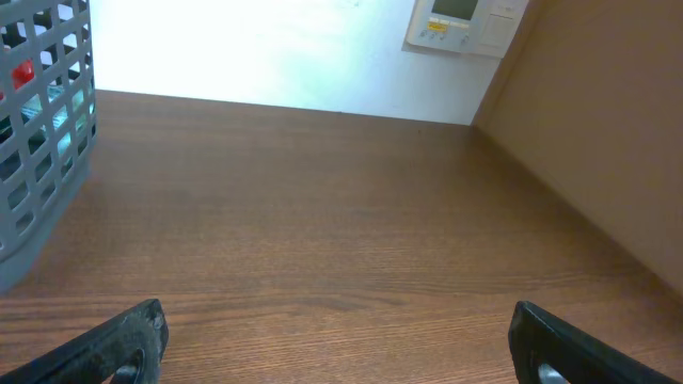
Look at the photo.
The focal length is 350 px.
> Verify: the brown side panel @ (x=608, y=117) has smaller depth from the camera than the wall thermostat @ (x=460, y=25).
yes
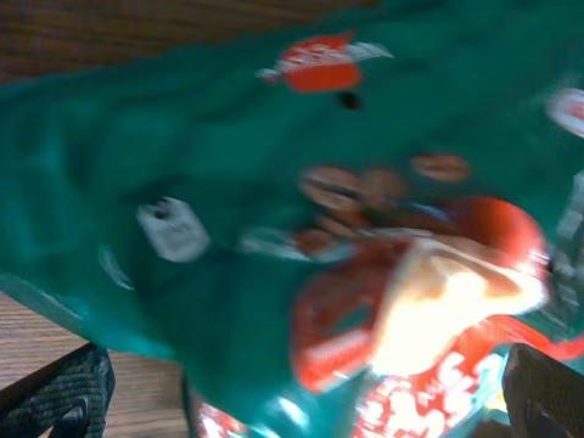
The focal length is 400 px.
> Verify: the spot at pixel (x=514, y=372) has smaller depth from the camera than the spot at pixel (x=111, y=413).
yes
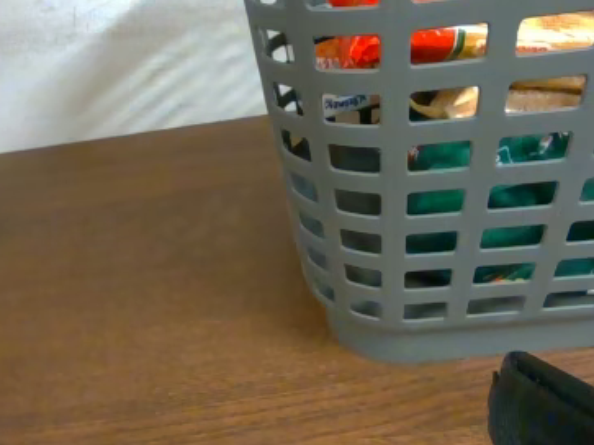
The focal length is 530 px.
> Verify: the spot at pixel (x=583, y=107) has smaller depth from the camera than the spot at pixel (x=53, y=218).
yes
